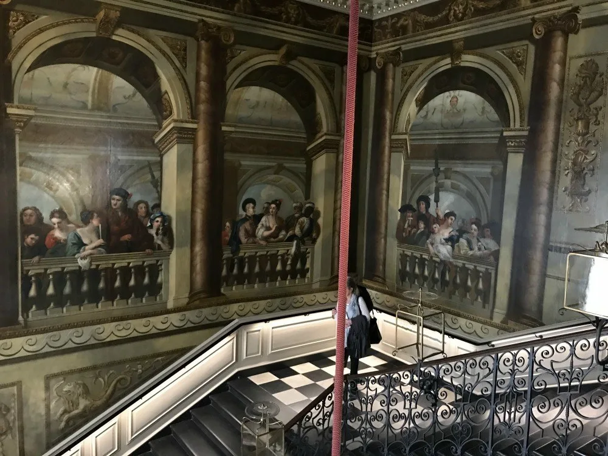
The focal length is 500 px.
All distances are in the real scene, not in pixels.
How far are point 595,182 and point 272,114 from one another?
16.5ft

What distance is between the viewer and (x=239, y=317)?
338 inches

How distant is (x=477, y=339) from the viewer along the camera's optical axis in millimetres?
7785

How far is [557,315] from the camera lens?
22.1 ft

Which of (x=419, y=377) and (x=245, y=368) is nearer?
(x=419, y=377)

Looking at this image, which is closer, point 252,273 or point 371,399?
point 371,399

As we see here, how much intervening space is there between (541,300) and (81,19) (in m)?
7.38

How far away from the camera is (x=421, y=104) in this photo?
342 inches

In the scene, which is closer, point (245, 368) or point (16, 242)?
point (16, 242)

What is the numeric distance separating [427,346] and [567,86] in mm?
4746

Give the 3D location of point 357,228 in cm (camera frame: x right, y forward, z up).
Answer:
(107, 989, -2)

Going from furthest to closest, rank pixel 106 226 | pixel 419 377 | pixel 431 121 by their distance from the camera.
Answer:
1. pixel 431 121
2. pixel 106 226
3. pixel 419 377

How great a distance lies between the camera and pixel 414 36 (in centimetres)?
872

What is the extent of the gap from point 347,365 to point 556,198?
4391mm

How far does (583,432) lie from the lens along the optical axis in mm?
5230

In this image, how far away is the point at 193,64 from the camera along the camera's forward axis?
767 centimetres

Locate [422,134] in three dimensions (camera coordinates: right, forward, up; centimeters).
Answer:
(207, 864, 163)

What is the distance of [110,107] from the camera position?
278 inches

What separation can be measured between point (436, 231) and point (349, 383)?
2992 millimetres

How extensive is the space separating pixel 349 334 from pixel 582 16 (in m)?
5.19

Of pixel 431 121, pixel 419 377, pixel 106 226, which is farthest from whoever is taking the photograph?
pixel 431 121

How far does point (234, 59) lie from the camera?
26.3 ft

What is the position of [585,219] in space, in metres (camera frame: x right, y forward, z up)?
(3.61, 6.37, 0.11)
